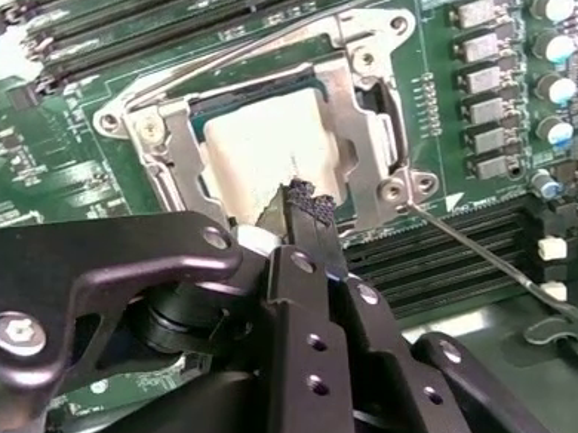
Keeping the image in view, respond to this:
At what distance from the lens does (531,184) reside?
0.707ft

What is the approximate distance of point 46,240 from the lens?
87mm

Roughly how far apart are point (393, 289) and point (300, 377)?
15.3cm

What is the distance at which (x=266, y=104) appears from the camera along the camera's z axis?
0.181 meters

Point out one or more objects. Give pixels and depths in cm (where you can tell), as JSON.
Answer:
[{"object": "cpu cover", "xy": [371, 97], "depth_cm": 18.8}, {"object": "thin wire locking lever", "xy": [477, 252]}]

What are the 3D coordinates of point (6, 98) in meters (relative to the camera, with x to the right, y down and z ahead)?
(-0.087, -0.036, 0.178)

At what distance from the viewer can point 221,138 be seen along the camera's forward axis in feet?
0.607

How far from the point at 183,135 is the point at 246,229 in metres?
0.057

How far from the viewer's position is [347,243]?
0.724 ft

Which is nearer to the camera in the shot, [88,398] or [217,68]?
[217,68]

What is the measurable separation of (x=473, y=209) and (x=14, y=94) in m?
0.161

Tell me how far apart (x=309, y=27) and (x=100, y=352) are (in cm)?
11.9

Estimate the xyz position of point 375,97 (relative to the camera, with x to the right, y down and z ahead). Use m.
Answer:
(0.027, -0.037, 0.189)

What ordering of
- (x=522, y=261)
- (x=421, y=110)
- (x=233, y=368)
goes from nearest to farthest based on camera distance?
1. (x=233, y=368)
2. (x=421, y=110)
3. (x=522, y=261)

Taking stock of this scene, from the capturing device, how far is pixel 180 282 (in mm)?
103

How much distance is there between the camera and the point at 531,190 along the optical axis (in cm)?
21.7

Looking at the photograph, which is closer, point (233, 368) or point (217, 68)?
point (233, 368)

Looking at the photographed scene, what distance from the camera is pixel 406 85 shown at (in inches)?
7.60
